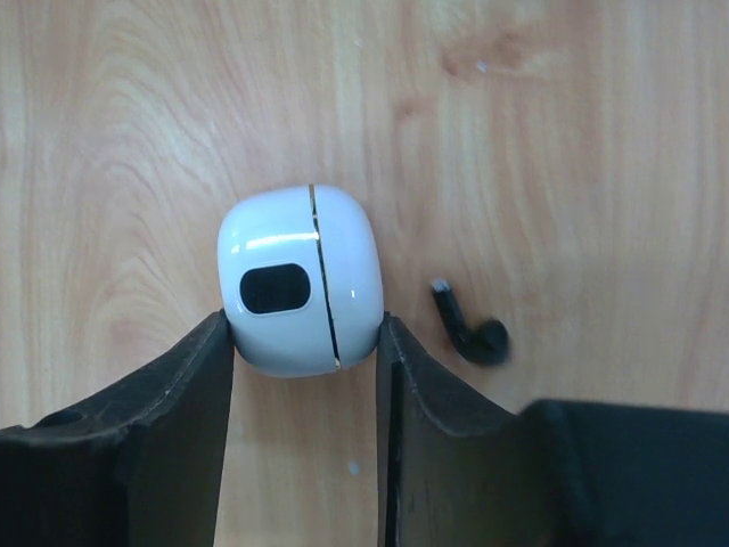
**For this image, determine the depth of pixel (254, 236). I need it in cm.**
12.8 cm

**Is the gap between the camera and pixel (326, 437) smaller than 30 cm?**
Yes

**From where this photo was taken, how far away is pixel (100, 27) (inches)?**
5.8 in

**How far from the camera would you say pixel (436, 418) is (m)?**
0.073 m

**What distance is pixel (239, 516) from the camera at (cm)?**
16.1 cm

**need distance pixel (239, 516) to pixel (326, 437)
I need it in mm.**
41 mm

